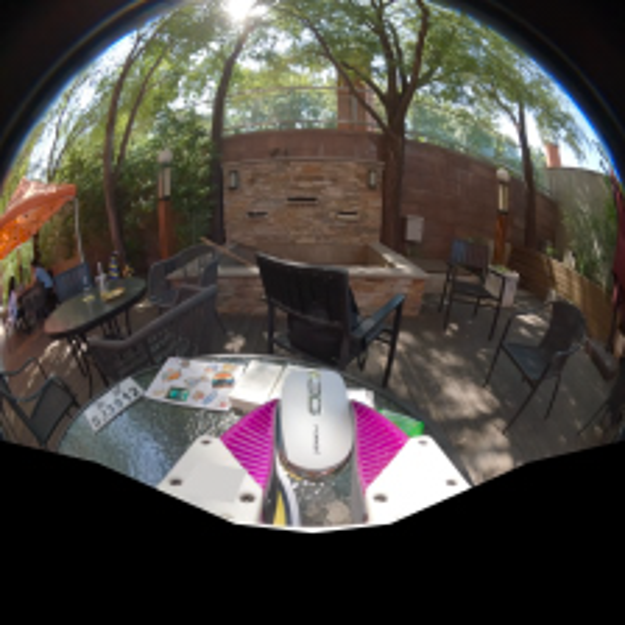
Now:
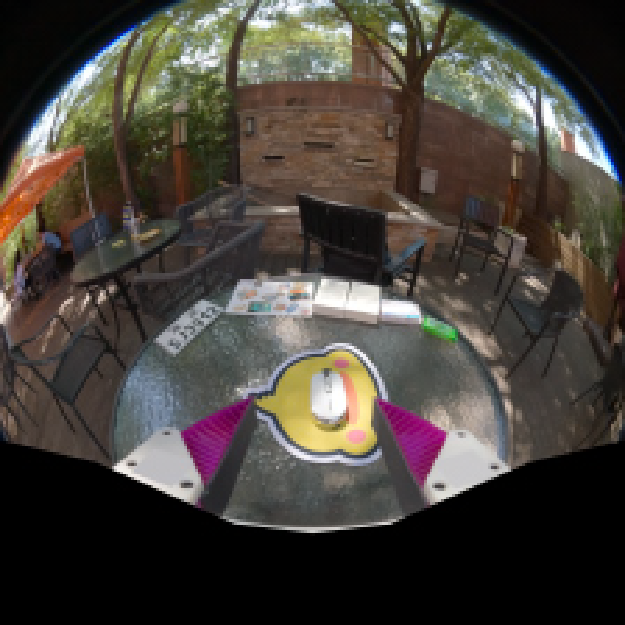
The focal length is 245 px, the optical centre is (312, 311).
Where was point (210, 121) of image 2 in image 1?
[194, 173]
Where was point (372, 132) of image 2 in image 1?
[355, 182]
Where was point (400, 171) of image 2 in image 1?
[384, 222]
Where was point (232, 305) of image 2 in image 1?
[153, 388]
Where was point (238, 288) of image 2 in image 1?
[164, 368]
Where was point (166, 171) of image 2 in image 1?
[152, 223]
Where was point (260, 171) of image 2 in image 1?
[244, 228]
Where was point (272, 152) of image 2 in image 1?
[255, 207]
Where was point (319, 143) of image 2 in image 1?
[302, 197]
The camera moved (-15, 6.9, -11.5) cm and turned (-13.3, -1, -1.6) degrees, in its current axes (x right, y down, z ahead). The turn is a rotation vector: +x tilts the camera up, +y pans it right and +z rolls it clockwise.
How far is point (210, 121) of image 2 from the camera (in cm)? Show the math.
Match in image 1: (194, 173)
Lens distortion: too large to triangulate
Depth ≈ 241.5 cm
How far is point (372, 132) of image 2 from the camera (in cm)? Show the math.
Match in image 1: (355, 182)
Lens distortion: too large to triangulate
Depth ≈ 302.6 cm
